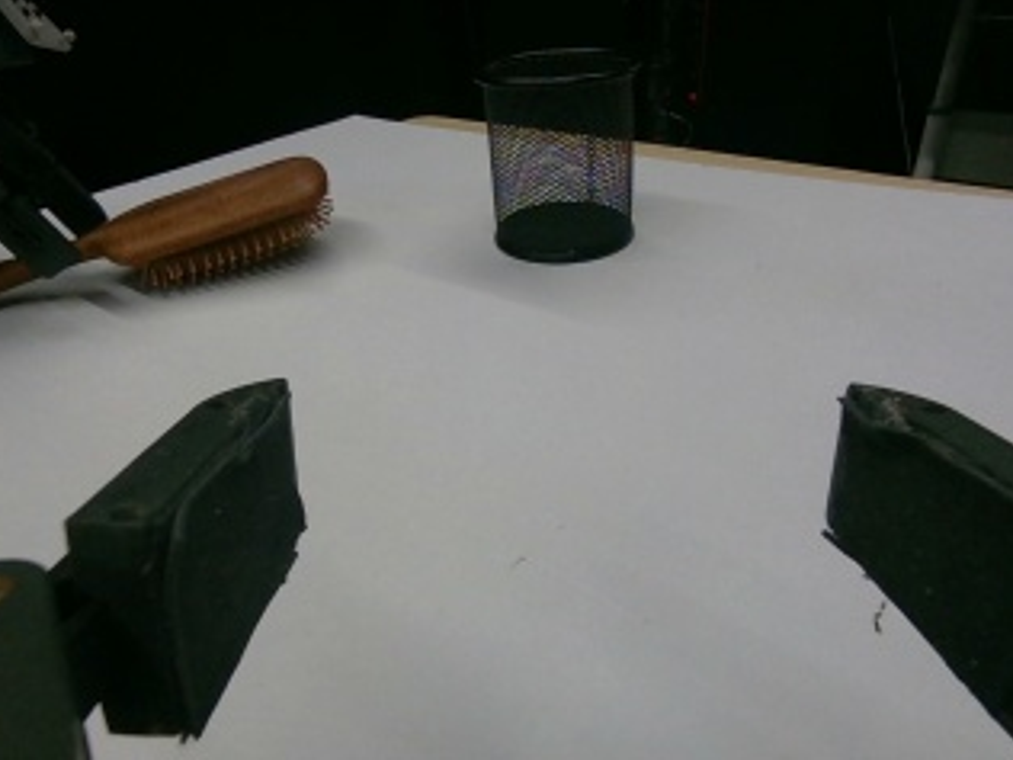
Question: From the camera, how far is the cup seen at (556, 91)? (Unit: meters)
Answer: Approximately 0.338 m

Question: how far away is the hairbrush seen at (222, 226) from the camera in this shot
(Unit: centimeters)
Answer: Approximately 38.4 cm

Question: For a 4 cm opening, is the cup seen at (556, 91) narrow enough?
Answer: No

